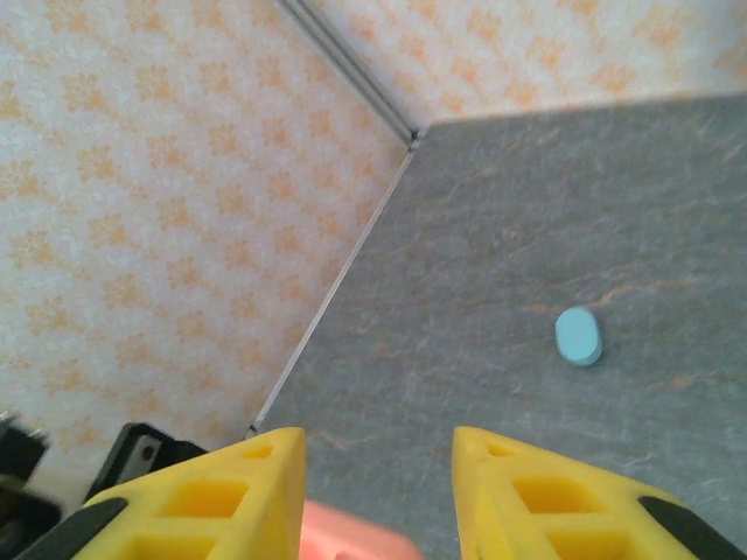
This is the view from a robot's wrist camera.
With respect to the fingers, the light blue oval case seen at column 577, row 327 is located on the right.
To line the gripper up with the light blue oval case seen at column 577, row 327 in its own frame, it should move 20.7 cm to the right and 18.3 cm down.
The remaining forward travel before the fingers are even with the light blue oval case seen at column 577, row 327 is 33.4 cm.
